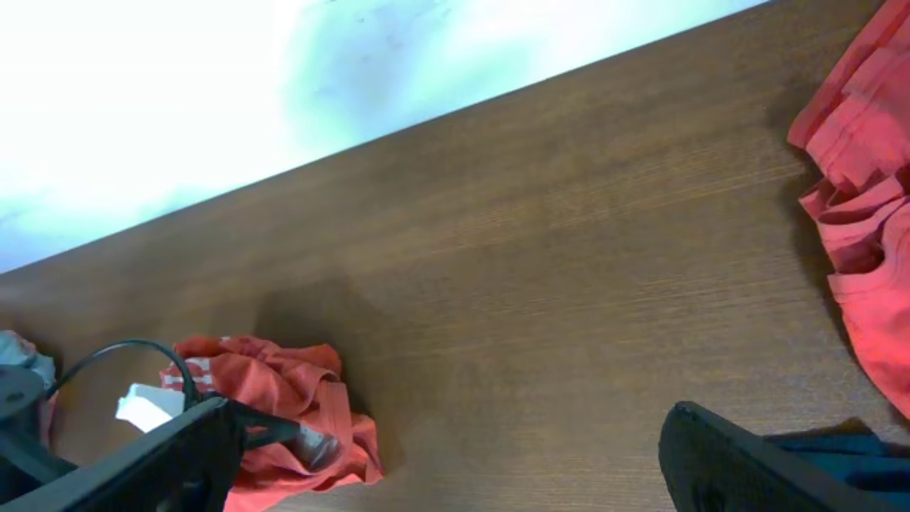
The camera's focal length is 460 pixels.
Question: distance left right from fingers to the T-shirt seen at column 277, row 398?
Answer: Left 15.7 cm.

Question: The red garment seen at column 860, row 214, relative to the gripper: left side or right side?
Answer: Right.

Question: How far is the T-shirt seen at column 277, row 398 beyond where the jaws currently end, along the gripper axis?
Answer: 24.9 cm.

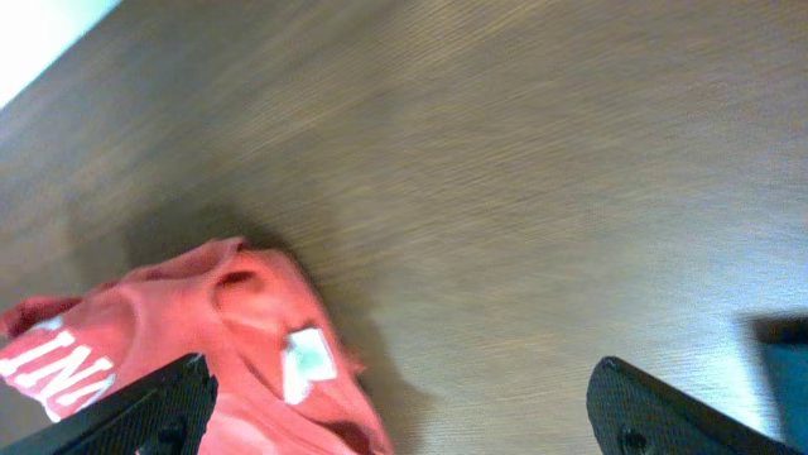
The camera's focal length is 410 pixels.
Question: distance left right from fingers to the T-shirt seen at column 216, row 341?
Answer: Left 11.5 cm.

Question: How far is the T-shirt seen at column 216, row 341 beyond where the jaws currently end, along the gripper axis?
Answer: 12.7 cm.

